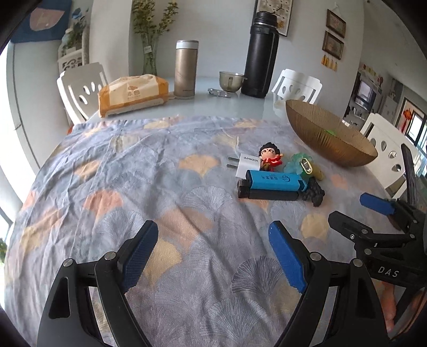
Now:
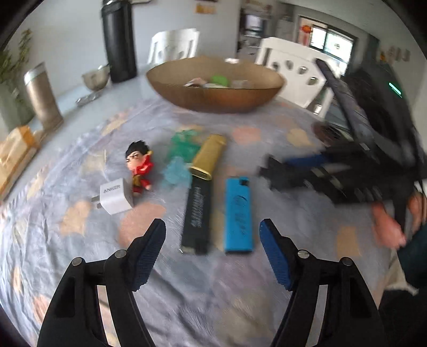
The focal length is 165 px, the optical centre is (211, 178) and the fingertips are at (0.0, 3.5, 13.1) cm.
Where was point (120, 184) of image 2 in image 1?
[258, 161]
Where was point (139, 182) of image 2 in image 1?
[267, 168]
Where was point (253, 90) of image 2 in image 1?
[358, 150]
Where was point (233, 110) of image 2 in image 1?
[337, 159]
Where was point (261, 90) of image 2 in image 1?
[363, 153]
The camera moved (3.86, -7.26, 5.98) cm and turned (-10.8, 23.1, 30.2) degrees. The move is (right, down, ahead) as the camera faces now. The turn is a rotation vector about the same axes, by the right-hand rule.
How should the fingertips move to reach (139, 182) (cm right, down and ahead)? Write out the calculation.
In image 1: (267, 168)
Lens distortion: small
Without the rotation = (267, 168) rotated by (10.8, -23.1, -30.2) degrees = (181, 128)
Disparity in y = 128 - 182 = -54 px
Pixels from centre = 128 - 178 = -50 px
Depth = (focal length * move down - pixels from centre * move ahead) / disparity = (165 * (-7.26) - (-50) * 5.98) / (-54) = (-1197.9 - (-299)) / (-54) = -898.9 / (-54) = 16.6 cm
Right of the camera ≈ -7.8 cm
Down from the camera ≈ 0.4 cm
From the fingertips = (right, down, depth) - fingertips = (-7.8, 0.4, 16.6) - (0.0, 3.5, 13.1) = (-7.8, -3.1, 3.5) cm
Between the fingers? no
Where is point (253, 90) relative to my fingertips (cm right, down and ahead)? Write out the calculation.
In image 1: (358, 150)
Lens distortion: too large to triangulate
Depth by eye ≈ 18.5 cm
Right of the camera ≈ 5.5 cm
Down from the camera ≈ -11.4 cm
From the fingertips = (right, down, depth) - fingertips = (5.5, -11.4, 18.5) - (0.0, 3.5, 13.1) = (5.5, -14.9, 5.4) cm
Between the fingers? no
